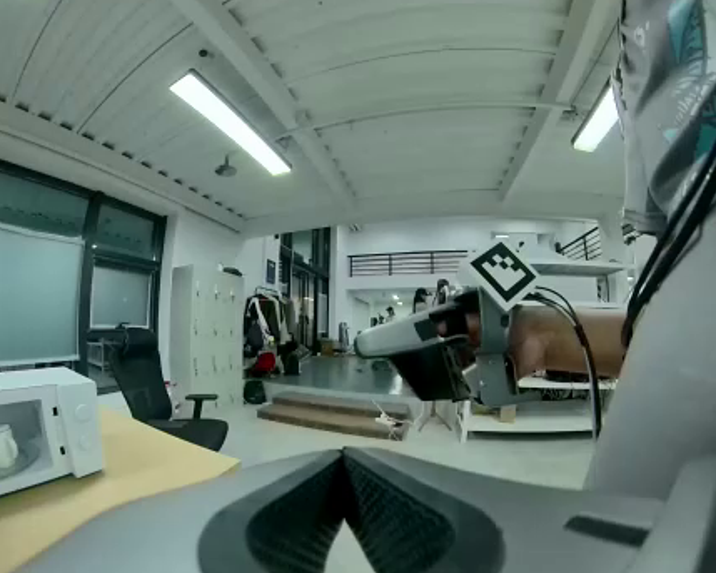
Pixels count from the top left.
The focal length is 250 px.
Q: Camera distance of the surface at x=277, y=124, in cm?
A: The camera is 215.0 centimetres from the surface at x=277, y=124.
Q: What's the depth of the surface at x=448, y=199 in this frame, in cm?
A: It's 350.0 centimetres away.
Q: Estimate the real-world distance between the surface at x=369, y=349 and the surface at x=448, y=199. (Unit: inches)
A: They're about 147.5 inches apart.
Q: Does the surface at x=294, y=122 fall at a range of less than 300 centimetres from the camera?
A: yes
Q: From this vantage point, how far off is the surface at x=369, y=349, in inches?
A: It's 9.1 inches away.
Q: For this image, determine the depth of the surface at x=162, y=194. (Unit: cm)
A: The depth is 264.2 centimetres.
